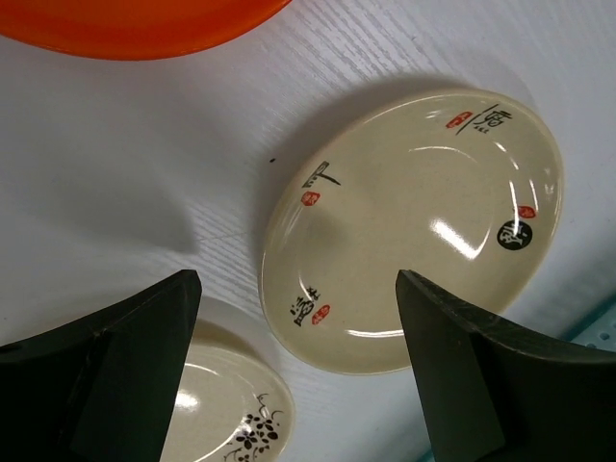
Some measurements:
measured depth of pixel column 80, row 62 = 11 centimeters
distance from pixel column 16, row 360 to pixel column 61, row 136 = 9 centimeters
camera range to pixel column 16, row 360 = 6 centimeters
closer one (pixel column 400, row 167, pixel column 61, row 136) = pixel column 61, row 136
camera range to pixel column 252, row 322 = 19 centimeters
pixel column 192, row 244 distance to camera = 16 centimeters
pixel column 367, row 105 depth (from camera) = 15 centimeters
